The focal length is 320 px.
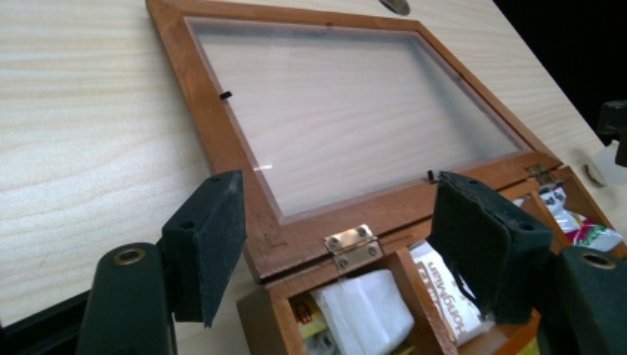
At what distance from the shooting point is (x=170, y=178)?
170 millimetres

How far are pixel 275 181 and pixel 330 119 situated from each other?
0.073m

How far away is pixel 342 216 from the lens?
0.482ft

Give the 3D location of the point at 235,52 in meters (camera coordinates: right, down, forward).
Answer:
(-0.056, -0.090, 0.229)

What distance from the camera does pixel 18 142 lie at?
5.84 inches

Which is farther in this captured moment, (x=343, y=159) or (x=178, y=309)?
(x=343, y=159)

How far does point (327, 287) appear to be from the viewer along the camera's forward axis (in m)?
0.131

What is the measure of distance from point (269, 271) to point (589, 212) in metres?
0.252

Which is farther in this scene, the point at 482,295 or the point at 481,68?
the point at 481,68

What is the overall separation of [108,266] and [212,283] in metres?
0.022

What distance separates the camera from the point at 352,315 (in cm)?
12.8

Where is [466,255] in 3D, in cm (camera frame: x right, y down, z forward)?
(4.0, 2.0, 8.3)

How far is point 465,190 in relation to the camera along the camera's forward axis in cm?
8.6

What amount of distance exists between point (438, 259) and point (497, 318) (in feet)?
0.344

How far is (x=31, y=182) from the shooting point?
5.64 inches

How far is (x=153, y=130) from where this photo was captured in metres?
0.178

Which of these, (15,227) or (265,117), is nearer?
(15,227)

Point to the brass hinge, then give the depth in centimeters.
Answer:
[354,243], 13.9 centimeters
